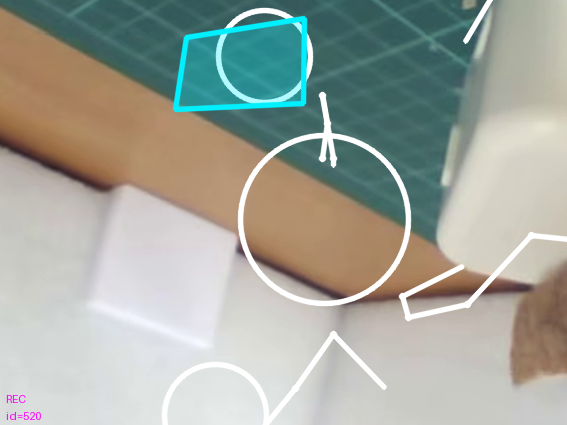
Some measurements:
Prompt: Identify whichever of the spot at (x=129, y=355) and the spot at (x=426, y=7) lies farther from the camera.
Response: The spot at (x=129, y=355).

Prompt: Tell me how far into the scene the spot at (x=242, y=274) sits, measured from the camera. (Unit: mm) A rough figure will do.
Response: 580 millimeters.

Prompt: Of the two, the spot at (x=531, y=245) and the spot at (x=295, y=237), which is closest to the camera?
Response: The spot at (x=531, y=245).

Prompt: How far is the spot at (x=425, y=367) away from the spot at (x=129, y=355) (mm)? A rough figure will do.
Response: 166 millimeters.

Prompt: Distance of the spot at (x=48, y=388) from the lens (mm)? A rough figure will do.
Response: 489 millimeters.

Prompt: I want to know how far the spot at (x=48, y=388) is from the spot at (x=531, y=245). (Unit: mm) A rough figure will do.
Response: 290 millimeters.

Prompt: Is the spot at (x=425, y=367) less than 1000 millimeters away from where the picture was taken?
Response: Yes.

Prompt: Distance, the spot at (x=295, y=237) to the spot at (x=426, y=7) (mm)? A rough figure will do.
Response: 258 millimeters.

